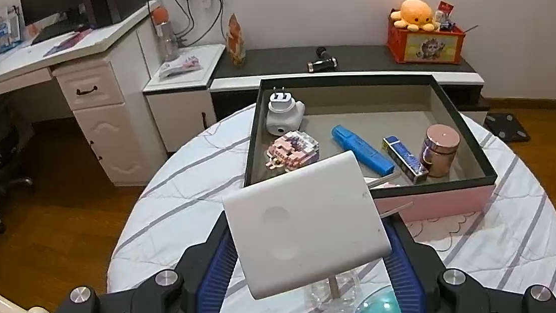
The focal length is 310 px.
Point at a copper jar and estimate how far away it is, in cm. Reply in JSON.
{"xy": [440, 149], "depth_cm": 34.3}
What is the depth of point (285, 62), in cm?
131.3
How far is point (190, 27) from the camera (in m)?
1.36
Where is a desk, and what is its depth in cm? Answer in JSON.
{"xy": [63, 68], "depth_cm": 87.7}
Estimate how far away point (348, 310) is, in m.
0.25
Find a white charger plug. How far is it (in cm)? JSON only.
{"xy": [282, 116], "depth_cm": 42.4}
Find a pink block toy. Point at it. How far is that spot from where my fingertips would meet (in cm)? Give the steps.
Where the fingertips would meet: at (306, 218), depth ≈ 13.1 cm
Pink block toy: at (292, 151), depth ≈ 34.0 cm
Ahead = object depth - fingertip depth = 34.0 - 13.1 = 20.9 cm
Right of the fingertips ≈ -1.6 cm
Down from the fingertips ≈ -1.9 cm
Straight-line distance = sqrt(ahead^2 + right^2 + down^2) = sqrt(20.9^2 + (-1.6)^2 + (-1.9)^2) = 21.0 cm
